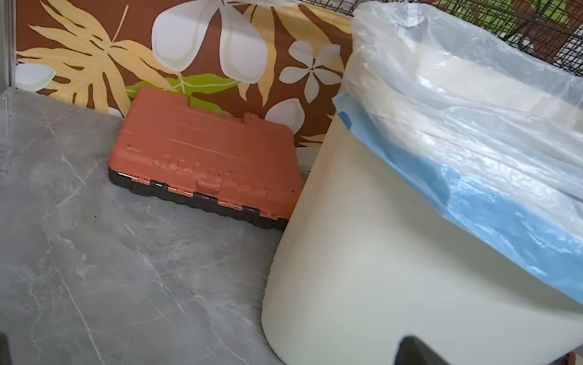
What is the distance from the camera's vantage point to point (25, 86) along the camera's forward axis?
57.5 cm

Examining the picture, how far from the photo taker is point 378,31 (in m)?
0.293

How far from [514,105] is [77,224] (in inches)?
18.94

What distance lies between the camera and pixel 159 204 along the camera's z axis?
19.66 inches

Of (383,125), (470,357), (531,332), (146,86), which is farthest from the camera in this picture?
(146,86)

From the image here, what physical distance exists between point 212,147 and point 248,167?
5.6cm

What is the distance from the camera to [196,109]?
1.942 feet

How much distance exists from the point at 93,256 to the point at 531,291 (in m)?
0.380

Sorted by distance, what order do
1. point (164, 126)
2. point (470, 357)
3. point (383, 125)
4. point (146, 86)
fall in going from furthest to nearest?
1. point (146, 86)
2. point (164, 126)
3. point (470, 357)
4. point (383, 125)

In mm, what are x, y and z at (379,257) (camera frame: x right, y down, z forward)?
(58, 49, 310)

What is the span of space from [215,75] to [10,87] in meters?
0.335

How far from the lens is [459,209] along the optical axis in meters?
0.232

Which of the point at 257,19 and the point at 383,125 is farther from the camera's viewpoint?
the point at 257,19

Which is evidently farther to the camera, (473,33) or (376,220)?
(473,33)

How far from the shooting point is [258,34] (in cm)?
57.9

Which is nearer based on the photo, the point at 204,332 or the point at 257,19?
the point at 204,332

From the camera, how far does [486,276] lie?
294mm

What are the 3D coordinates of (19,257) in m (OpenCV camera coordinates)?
(-0.284, 0.076, 0.365)

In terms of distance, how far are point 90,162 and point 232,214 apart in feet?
0.685

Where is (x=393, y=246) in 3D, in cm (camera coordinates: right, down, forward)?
(6.5, 4.0, 30.1)

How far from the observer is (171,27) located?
0.553 meters

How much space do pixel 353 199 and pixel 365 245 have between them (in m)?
0.033

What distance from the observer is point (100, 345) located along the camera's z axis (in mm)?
349
